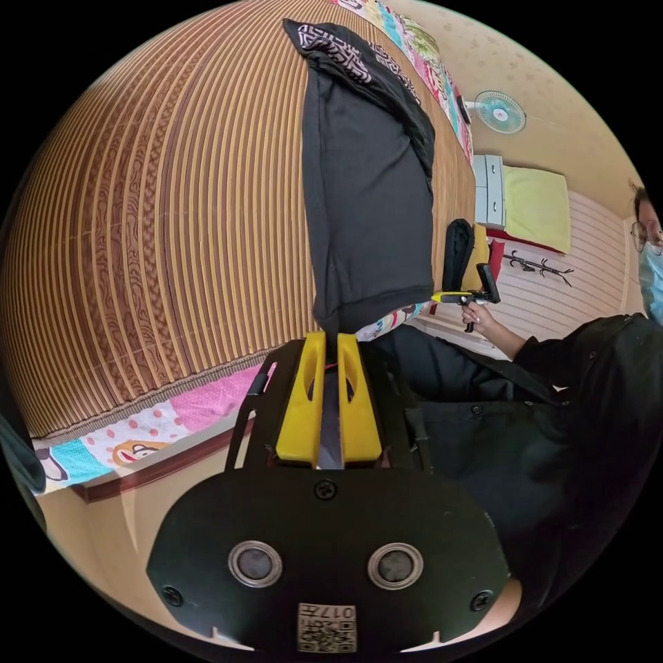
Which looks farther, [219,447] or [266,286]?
[219,447]

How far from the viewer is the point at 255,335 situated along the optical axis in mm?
253

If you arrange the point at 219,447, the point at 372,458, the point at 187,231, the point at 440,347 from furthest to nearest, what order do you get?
the point at 219,447 → the point at 440,347 → the point at 187,231 → the point at 372,458

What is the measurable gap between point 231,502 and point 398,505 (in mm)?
49

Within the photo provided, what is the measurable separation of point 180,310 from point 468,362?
601 millimetres

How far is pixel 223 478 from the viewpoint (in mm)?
46

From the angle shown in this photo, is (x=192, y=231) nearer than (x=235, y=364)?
Yes

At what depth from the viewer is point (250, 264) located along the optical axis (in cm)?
21.4

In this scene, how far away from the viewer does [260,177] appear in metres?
0.177

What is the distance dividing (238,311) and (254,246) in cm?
8.2

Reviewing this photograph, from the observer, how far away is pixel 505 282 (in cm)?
209.6

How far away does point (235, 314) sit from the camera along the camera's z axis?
0.223 metres

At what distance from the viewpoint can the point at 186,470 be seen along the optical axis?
105.0 centimetres

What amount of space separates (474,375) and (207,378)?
1.839 ft

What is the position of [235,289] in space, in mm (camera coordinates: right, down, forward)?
(-119, -60, 212)

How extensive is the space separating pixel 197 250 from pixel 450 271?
39.21 inches

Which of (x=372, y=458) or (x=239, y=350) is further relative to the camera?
(x=239, y=350)

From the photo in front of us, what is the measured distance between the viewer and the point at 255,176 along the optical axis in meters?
0.172

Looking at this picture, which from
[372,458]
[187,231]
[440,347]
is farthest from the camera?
[440,347]

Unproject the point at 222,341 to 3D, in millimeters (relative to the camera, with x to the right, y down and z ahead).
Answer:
(-140, 2, 220)

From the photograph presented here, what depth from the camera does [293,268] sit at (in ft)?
0.857

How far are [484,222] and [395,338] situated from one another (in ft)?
8.090

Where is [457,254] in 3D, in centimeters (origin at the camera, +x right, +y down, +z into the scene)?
(59.7, -41.3, 78.9)
